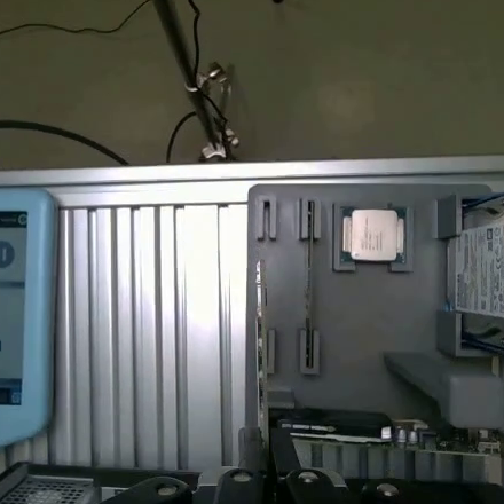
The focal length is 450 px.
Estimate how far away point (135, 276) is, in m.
0.406
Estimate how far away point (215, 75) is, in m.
0.589
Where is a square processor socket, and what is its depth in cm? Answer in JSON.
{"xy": [373, 233], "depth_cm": 37.2}
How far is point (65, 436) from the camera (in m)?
0.403
